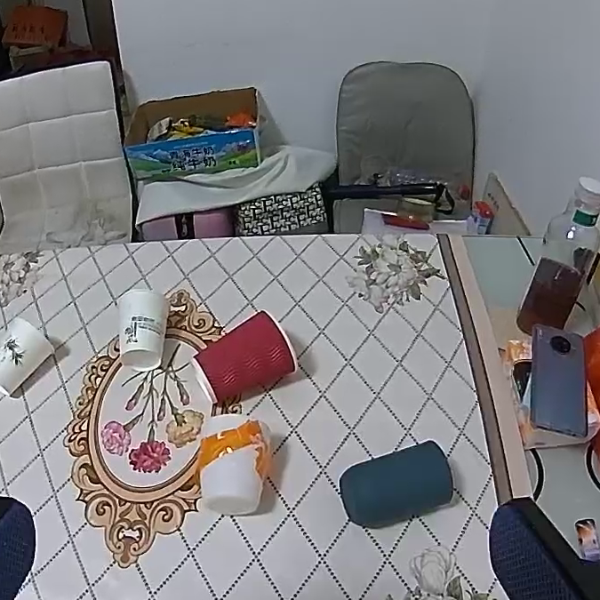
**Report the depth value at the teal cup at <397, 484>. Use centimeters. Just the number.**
51.1

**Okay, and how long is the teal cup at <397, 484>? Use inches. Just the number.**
4.5

